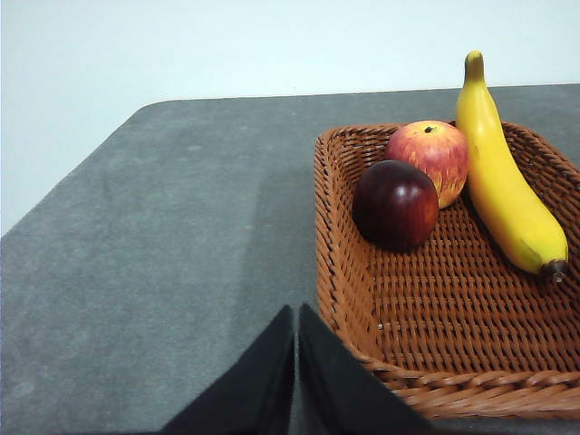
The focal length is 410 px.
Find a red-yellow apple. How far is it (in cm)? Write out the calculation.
Pixel: (431, 145)
Edge pixels: (403, 127), (464, 182)
Span in pixels = √((464 − 403)² + (182 − 127)²) = 82 px
Real span ≈ 6.8 cm
Depth = focal length × real span / span in pixels = 410 × 6.8 / 82 = 34.0 cm
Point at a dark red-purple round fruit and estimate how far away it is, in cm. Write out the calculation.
Pixel: (395, 203)
Edge pixels: (385, 247), (406, 162)
Span in pixels = √((406 − 385)² + (247 − 162)²) = 88 px
Real span ≈ 6.5 cm
Depth = focal length × real span / span in pixels = 410 × 6.5 / 88 = 30.3 cm
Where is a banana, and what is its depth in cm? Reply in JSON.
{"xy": [524, 228], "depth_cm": 27.9}
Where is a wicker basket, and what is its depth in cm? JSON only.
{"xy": [466, 334], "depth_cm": 25.0}
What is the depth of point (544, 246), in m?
0.265
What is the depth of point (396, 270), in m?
0.301
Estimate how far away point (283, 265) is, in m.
0.323
